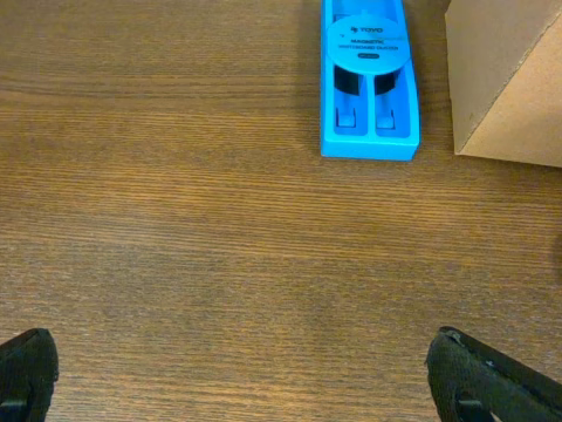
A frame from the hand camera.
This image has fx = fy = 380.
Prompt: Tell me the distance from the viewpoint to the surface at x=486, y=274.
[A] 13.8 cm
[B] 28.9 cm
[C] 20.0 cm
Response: C

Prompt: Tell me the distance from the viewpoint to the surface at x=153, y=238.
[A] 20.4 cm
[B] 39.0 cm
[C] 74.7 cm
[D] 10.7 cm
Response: A

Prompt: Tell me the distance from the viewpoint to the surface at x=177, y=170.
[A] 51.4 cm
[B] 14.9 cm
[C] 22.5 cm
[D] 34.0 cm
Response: C

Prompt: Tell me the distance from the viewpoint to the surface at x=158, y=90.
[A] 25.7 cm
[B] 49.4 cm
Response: A

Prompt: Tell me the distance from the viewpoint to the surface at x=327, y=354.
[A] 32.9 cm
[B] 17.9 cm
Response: B

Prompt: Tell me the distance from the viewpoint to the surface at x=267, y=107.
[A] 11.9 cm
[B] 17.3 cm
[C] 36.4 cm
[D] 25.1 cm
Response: D

